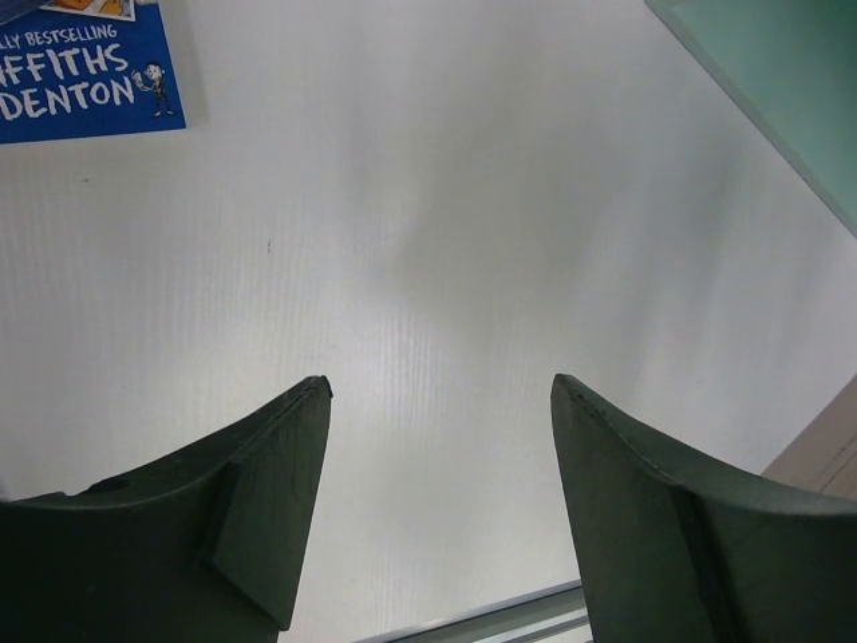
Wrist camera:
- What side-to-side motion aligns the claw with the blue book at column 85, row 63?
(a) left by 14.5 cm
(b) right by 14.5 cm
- a
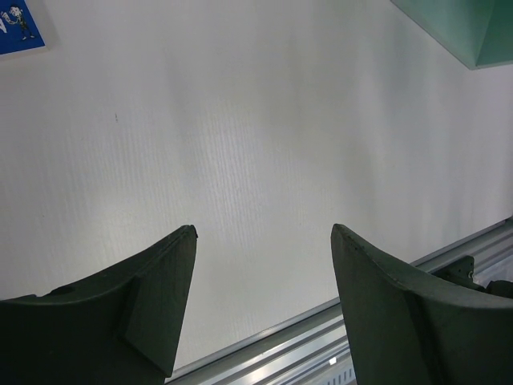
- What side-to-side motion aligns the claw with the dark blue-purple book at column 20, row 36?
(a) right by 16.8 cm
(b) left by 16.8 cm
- b
